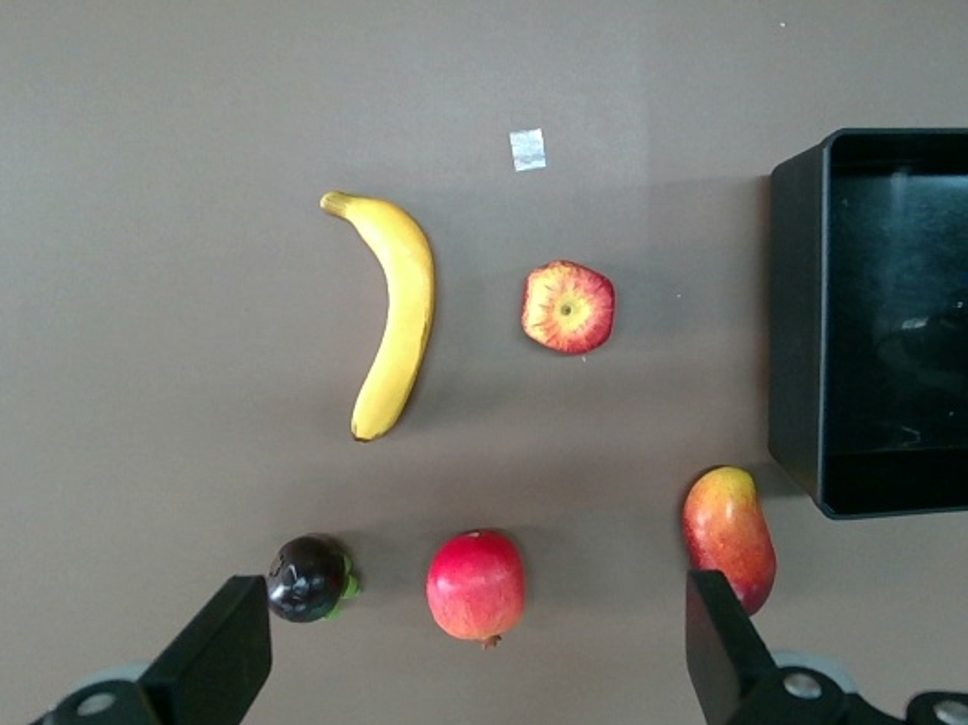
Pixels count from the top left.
Holding the banana located at <401, 304> still, which way must the gripper be shifted, left or right as the camera sees it, to end up at the banana located at <401, 304>? Answer in JSON. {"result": "left"}
If the arms must not cross, with one working from the image's left and the other from its right, which object goes to the left arm, the apple located at <568, 308> or the banana located at <401, 304>? Answer in JSON. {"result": "the banana"}
